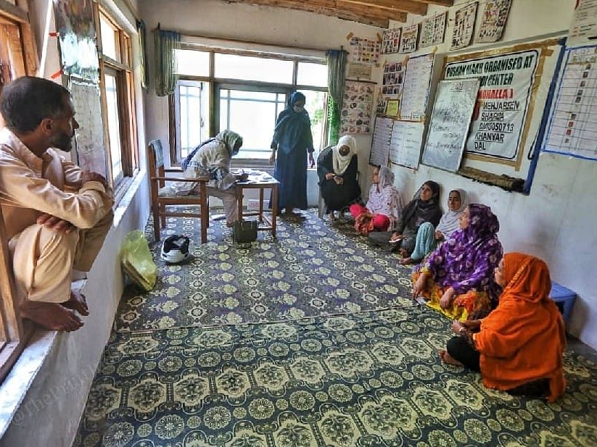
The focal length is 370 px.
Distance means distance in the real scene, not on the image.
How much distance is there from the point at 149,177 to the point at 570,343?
415cm

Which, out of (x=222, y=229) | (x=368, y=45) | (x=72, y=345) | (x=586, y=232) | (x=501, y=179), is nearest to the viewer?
(x=72, y=345)

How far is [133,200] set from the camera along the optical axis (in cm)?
315

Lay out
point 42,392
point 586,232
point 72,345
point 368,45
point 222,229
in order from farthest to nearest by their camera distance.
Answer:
point 368,45, point 222,229, point 586,232, point 72,345, point 42,392

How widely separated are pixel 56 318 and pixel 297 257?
2.26 metres

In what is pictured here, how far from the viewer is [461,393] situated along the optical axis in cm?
184

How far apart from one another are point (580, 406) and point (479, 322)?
1.91 feet

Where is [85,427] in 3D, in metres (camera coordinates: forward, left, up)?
(1.53, 0.87, -0.83)

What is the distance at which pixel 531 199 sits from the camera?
2.71m

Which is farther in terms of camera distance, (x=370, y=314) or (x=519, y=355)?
(x=370, y=314)

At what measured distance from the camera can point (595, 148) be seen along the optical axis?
223 centimetres

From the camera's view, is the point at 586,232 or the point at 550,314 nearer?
the point at 550,314

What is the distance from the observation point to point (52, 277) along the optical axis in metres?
1.19

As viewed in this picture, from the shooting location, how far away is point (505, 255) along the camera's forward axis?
6.37ft

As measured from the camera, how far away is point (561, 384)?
5.95 feet

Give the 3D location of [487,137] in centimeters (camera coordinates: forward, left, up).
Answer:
(314, -162, 74)

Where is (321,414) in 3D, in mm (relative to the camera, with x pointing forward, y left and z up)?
(1667, -106, -860)

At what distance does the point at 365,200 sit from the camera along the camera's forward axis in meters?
5.15

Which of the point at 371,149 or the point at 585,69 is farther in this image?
the point at 371,149

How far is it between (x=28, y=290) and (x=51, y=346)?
7.9 inches

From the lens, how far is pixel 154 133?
4.40m

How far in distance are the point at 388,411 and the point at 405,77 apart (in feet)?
12.1

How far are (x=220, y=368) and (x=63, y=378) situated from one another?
0.73m
